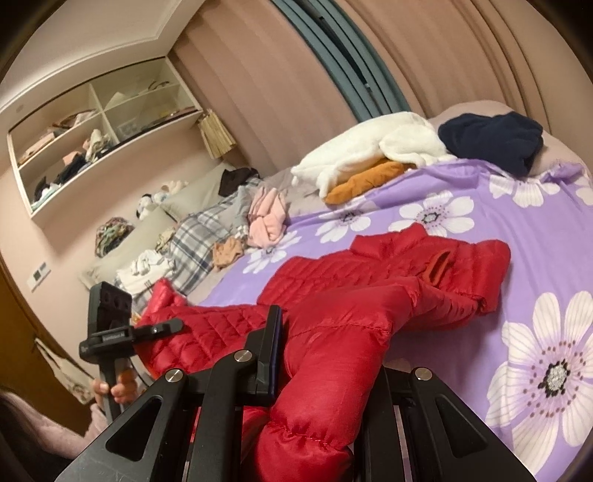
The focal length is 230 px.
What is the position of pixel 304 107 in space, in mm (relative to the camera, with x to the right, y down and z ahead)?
(56, -994, 1325)

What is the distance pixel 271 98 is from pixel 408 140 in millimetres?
1206

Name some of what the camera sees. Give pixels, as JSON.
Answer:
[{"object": "wall shelf", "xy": [92, 126]}, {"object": "jacket", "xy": [389, 267]}]

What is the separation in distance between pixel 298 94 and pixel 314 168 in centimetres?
91.2

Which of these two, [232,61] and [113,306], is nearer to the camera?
[113,306]

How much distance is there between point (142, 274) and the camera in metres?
0.96

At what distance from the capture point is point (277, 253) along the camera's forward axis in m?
0.84

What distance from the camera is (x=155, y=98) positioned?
4.270 feet

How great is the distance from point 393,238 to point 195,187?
4.997 feet

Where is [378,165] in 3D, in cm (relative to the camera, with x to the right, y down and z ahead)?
(26.1, -27.8, 64.8)

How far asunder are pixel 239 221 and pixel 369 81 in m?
1.11

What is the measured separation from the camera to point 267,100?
1379 millimetres

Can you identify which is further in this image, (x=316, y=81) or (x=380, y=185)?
(x=316, y=81)

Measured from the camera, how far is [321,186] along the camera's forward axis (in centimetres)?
75.2

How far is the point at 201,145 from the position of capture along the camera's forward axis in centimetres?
176.3

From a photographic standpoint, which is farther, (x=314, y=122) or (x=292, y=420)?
(x=314, y=122)

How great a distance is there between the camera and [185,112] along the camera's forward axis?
1.47 meters

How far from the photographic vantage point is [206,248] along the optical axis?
1153 mm
